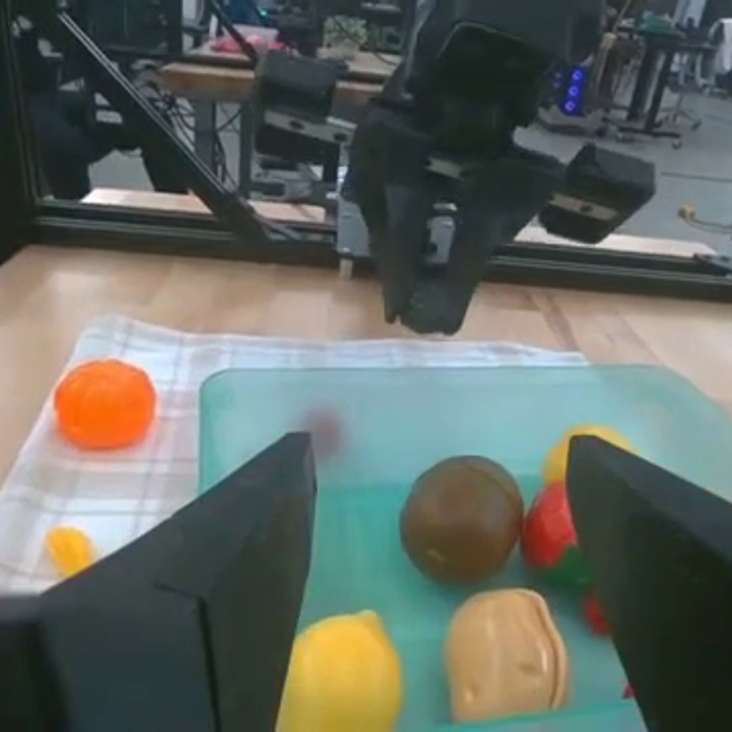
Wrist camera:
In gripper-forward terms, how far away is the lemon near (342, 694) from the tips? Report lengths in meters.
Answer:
Approx. 0.061 m.
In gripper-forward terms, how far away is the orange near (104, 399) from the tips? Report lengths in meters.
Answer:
Approx. 0.222 m.
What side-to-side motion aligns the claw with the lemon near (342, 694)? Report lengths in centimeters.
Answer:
1.8 cm left.
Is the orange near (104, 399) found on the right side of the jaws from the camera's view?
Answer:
No.
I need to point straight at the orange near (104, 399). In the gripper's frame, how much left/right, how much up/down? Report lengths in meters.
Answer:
0.149 m left / 0.085 m down.
